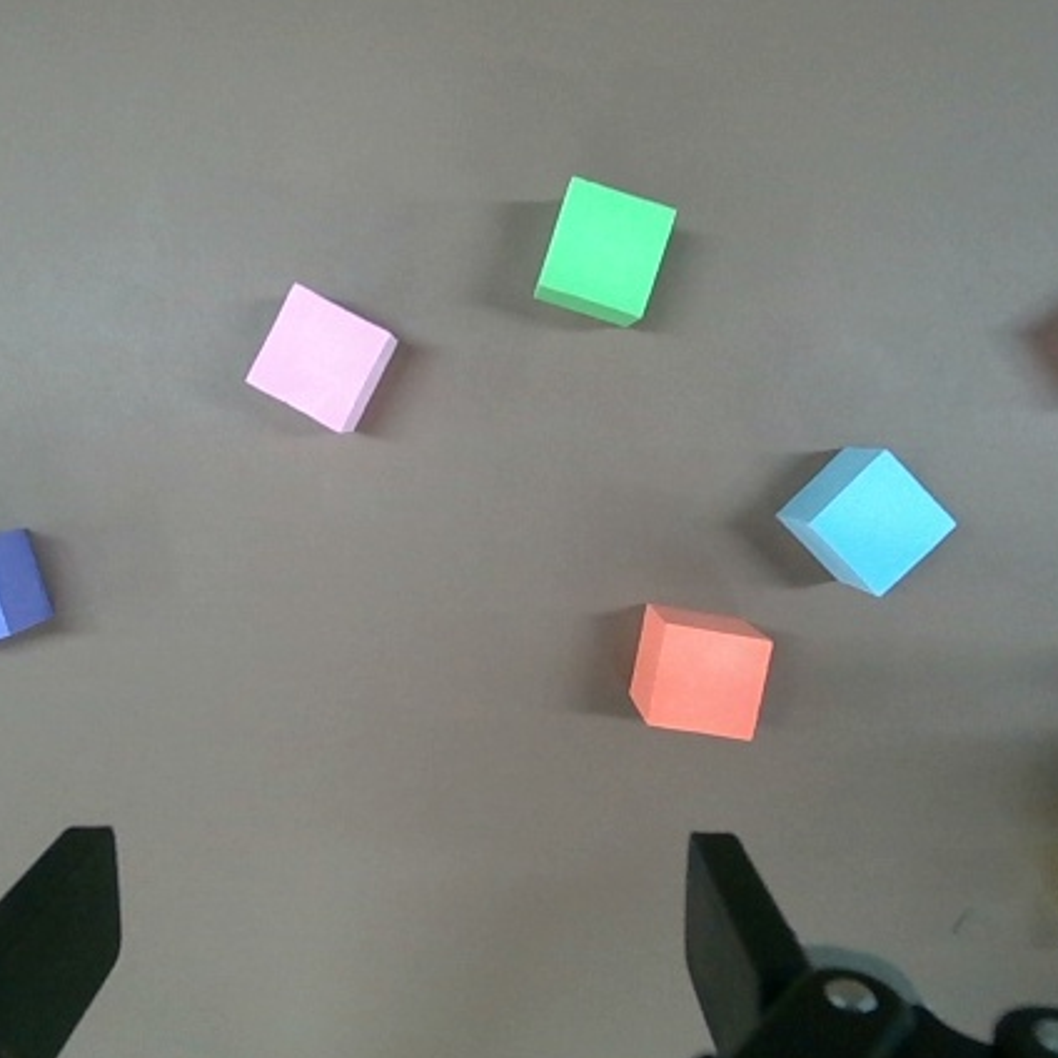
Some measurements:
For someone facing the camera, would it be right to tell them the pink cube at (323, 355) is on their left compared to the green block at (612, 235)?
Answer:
no
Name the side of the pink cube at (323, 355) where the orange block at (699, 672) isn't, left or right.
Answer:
left
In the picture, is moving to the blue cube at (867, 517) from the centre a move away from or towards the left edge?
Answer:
away from
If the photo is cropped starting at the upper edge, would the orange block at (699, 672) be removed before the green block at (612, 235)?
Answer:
no
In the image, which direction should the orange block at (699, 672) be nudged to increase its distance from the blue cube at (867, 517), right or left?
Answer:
left
